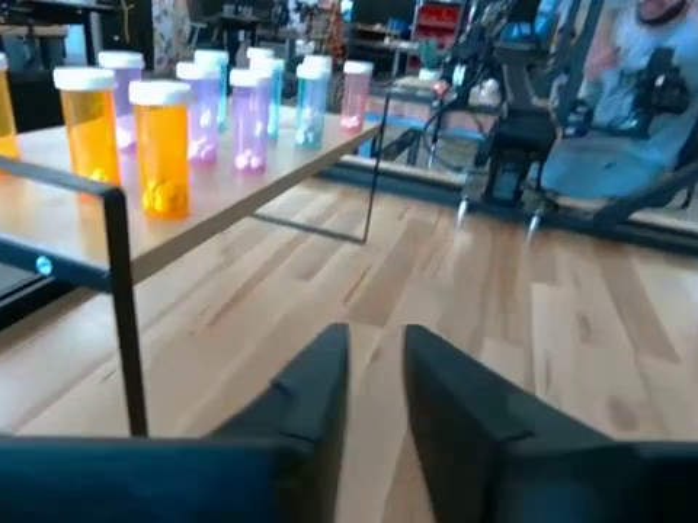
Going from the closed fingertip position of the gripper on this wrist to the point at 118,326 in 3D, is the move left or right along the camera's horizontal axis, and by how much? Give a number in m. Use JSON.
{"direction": "left", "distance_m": 0.098}

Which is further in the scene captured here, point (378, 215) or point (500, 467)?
point (378, 215)

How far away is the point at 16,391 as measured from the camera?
0.307 m

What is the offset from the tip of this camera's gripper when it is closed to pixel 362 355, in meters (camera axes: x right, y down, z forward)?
(0.003, 0.057, 0.279)

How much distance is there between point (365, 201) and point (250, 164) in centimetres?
42.7

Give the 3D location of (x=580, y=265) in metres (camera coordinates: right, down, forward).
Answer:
(0.296, 0.005, 0.604)

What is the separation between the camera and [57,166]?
0.279m

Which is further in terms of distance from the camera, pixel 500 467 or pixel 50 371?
pixel 50 371

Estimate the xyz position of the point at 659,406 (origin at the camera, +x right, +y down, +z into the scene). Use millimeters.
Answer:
(246, 115, 373)

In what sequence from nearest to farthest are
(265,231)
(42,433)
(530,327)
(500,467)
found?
(500,467)
(42,433)
(530,327)
(265,231)

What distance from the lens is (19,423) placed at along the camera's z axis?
0.936 ft

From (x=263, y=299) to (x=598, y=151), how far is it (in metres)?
0.547

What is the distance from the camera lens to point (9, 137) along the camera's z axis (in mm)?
252

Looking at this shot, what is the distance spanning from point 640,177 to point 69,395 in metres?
0.746

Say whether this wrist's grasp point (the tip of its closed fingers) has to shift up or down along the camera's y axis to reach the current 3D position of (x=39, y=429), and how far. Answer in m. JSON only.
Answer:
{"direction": "down", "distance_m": 0.084}

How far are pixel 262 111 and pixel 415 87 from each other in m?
1.770

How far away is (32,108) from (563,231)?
327.8 cm

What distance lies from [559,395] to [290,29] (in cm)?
624.6

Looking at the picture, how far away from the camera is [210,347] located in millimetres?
373

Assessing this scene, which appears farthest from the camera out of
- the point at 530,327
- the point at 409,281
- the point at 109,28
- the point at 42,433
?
the point at 109,28

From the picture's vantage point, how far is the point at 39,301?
1.291ft

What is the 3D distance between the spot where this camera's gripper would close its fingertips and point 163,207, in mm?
159

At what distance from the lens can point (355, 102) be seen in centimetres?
46.2

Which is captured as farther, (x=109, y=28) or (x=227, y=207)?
(x=109, y=28)

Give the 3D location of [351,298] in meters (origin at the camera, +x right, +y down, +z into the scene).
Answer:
(0.002, 0.037, 0.466)

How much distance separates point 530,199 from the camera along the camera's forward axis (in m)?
0.724

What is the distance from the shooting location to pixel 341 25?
221.86 inches
